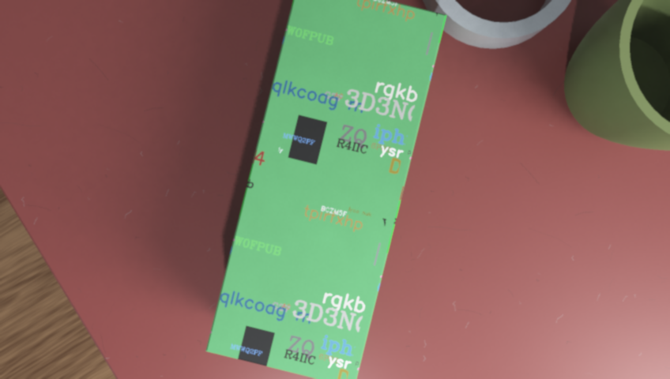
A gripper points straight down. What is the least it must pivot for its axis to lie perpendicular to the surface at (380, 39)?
~0°.
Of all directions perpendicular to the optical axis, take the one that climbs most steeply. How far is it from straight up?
~90°.
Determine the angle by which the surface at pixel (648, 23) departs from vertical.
~12°.
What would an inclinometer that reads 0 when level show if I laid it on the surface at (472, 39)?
~90°.
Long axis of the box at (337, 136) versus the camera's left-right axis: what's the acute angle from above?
~76°.
